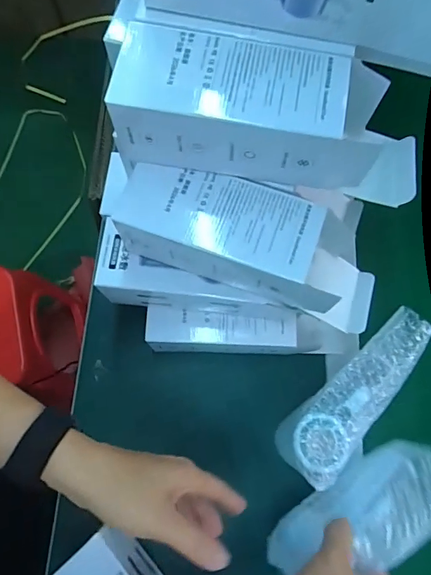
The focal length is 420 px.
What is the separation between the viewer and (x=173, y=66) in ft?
0.955

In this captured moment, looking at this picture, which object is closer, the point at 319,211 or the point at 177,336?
the point at 319,211

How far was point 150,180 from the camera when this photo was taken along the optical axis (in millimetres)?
366

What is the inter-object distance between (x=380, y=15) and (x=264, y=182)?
0.132 m

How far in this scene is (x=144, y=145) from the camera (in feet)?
1.061

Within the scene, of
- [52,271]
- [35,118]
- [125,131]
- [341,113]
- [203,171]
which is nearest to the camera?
[341,113]

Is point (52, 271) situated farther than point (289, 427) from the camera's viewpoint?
Yes

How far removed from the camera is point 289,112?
10.98 inches

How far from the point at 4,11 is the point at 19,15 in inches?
2.19

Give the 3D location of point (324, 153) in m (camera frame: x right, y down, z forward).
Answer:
(0.076, -0.093, 0.295)

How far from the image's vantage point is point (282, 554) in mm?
418

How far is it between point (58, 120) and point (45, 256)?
0.503 m

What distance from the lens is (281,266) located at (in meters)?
0.321

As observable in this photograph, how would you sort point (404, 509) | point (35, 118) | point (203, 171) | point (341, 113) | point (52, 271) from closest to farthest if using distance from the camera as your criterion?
point (341, 113) < point (203, 171) < point (404, 509) < point (52, 271) < point (35, 118)

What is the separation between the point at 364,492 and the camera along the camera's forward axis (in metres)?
0.423

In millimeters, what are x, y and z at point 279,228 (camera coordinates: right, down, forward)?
(50, -47, 335)

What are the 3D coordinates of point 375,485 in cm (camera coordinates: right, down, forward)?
(16.1, 19.9, 42.6)

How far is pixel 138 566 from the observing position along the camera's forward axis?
16.29 inches

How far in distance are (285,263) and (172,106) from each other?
13.7cm

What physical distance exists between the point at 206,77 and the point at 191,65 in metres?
0.014

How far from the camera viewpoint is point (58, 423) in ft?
1.009

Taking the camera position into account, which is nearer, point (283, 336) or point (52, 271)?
point (283, 336)

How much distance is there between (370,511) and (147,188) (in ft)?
1.214
